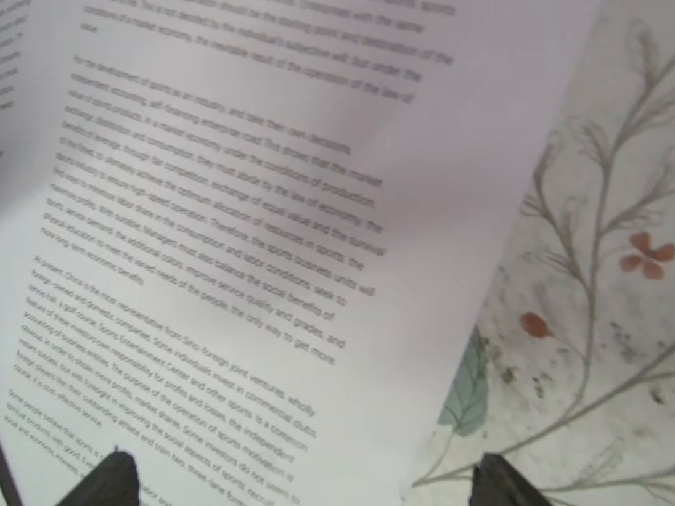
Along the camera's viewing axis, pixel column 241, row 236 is 0.147 m out.
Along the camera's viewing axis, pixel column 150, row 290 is 0.159 m out.
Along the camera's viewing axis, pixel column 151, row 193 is 0.156 m out.
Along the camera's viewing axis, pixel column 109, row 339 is 0.166 m out.
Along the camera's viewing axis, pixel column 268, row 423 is 0.149 m out.
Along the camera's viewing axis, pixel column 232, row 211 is 0.147 m out.
